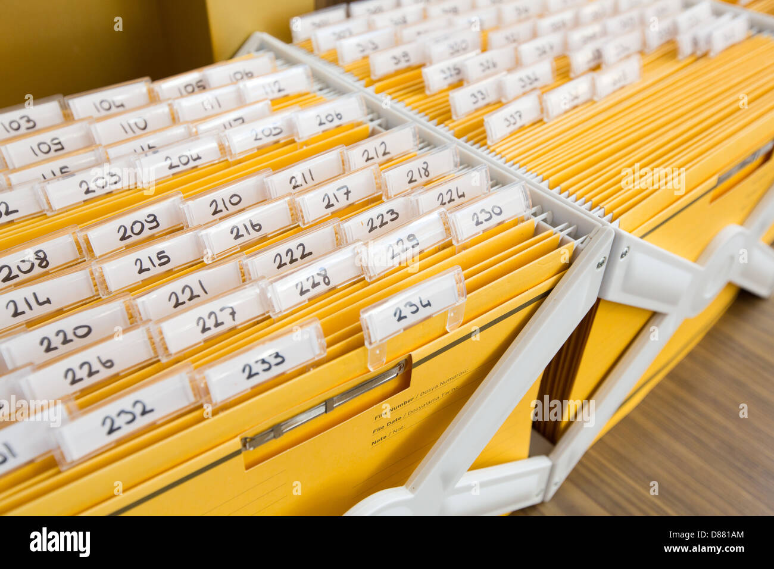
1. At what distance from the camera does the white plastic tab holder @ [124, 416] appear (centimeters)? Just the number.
28.4
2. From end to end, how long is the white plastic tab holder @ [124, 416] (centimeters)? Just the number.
5.1
